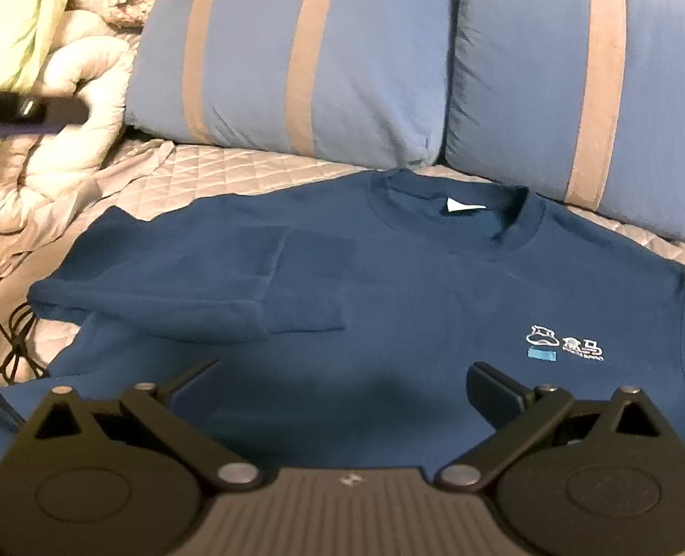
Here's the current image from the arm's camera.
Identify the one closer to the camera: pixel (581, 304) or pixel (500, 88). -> Of pixel (581, 304) and pixel (500, 88), the lower depth value goes to pixel (581, 304).
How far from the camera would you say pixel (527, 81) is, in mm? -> The distance from the camera to pixel (527, 81) comes out to 349 millimetres.
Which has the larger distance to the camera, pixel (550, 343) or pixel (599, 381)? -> As for pixel (550, 343) and pixel (599, 381), the farther away is pixel (550, 343).
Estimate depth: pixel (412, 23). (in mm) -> Pixel (412, 23) appears at a camera distance of 399 millimetres.
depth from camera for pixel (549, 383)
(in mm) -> Pixel (549, 383) appears at a camera distance of 219 millimetres.
